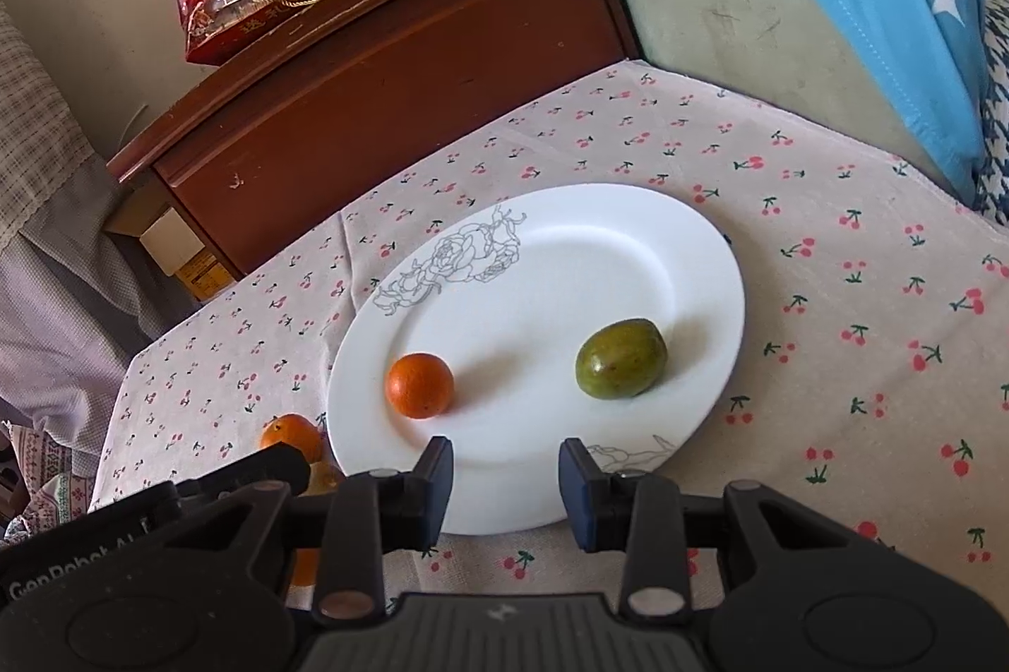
sensor-to-green fruit distance: 188 millimeters.
the green fruit width across: 36 millimeters.
direct distance the white plate near (505, 296)–the green fruit near (623, 359): 96 millimeters.
the white plate observed depth: 270 millimeters.
